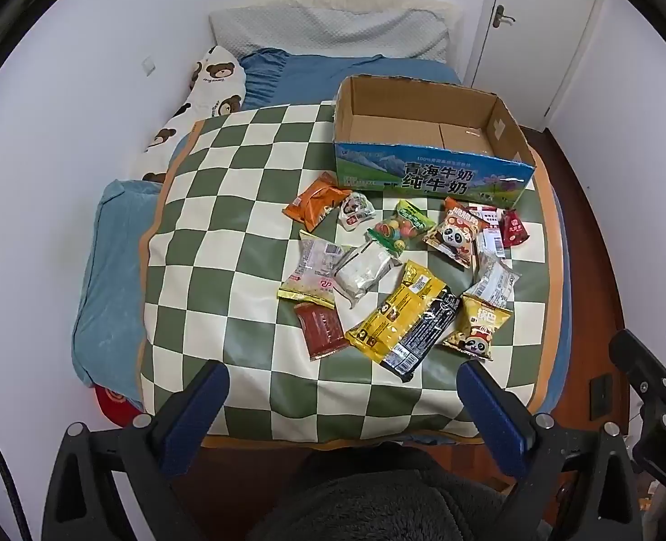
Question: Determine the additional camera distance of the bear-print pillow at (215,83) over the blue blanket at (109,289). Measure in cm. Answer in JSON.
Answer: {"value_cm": 43.3}

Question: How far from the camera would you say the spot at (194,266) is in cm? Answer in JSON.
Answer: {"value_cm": 45.9}

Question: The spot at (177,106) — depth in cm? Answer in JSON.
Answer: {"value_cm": 112.4}

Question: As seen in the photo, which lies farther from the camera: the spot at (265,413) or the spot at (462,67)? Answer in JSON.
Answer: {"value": "spot at (462,67)"}

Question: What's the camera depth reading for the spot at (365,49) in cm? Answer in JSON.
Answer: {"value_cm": 132.6}

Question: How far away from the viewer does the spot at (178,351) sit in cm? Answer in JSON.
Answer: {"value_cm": 40.9}

